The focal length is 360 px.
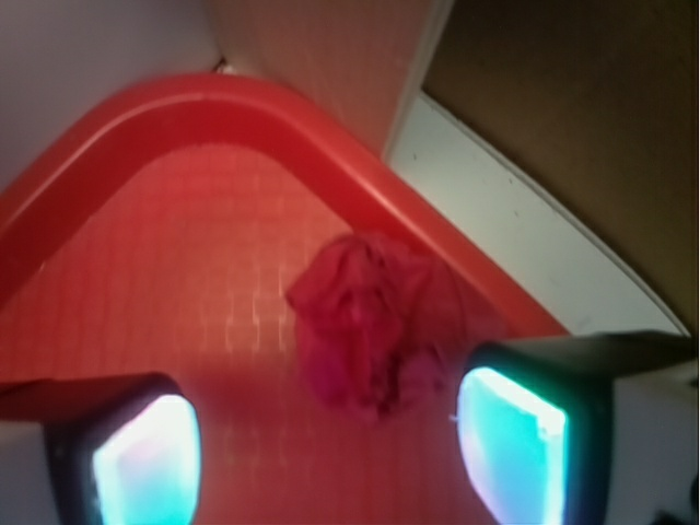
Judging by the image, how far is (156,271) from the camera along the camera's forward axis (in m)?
0.11

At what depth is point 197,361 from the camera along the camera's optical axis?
0.11m

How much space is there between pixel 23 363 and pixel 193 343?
0.183 ft

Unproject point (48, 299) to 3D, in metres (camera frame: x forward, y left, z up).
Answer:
(0.109, 0.091, -0.010)

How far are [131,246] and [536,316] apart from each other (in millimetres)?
122

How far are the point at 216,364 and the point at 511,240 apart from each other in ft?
0.34

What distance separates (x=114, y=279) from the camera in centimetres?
11.1

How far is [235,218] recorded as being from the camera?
4.57 inches

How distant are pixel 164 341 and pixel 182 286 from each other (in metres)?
0.02

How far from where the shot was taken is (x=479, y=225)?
0.394 feet

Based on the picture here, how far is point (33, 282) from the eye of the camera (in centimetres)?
11.0

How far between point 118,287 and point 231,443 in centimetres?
5.9

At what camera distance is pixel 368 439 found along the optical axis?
0.338 ft

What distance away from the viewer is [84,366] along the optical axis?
0.10m

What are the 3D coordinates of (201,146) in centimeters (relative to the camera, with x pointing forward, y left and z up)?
(12.1, 4.4, 4.1)

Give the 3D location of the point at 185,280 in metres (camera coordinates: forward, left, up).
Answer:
(0.112, 0.046, -0.004)

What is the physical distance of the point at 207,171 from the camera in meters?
0.12
